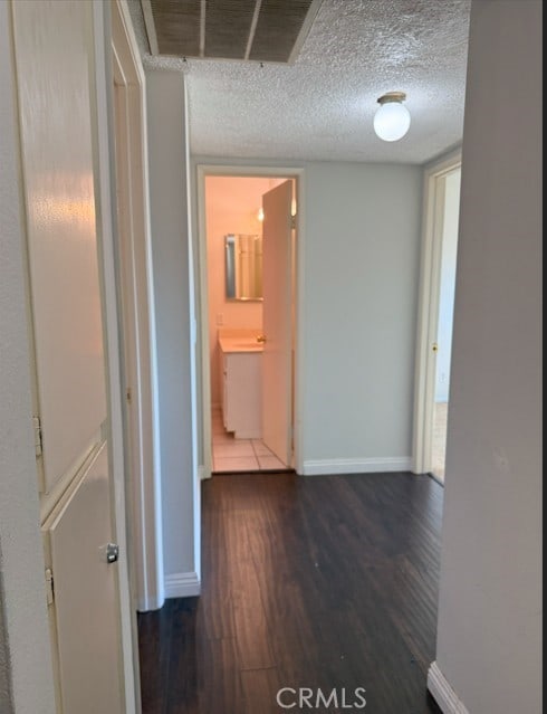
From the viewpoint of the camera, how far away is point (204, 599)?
2.11 m

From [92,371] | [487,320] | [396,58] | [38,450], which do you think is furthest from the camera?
[396,58]

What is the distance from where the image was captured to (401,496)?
3180 mm

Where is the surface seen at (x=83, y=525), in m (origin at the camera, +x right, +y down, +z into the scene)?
(-0.35, 0.31, 0.84)

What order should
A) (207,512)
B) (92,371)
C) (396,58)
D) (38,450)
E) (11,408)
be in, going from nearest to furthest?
(11,408) < (38,450) < (92,371) < (396,58) < (207,512)

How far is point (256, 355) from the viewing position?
430cm

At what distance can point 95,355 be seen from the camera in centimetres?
92

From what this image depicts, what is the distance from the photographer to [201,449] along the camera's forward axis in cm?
340

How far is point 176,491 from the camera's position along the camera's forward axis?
6.81 feet

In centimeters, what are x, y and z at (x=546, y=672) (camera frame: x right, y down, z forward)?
(66, 76, 111)

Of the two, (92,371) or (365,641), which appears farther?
(365,641)

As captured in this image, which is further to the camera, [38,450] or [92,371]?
[92,371]

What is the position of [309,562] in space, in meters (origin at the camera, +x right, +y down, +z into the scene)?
(0.19, 1.07, 2.39)

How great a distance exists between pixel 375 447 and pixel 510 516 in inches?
94.1

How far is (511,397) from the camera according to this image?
121 centimetres

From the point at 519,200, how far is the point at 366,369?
2405 millimetres

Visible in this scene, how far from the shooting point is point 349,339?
11.4ft

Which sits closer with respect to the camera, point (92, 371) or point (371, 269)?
point (92, 371)

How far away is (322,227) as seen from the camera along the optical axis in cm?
333

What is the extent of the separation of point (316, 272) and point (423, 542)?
1923mm

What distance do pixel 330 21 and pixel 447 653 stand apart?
2192 millimetres

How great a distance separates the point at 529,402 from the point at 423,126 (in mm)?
2049

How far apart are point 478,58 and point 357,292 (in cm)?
215
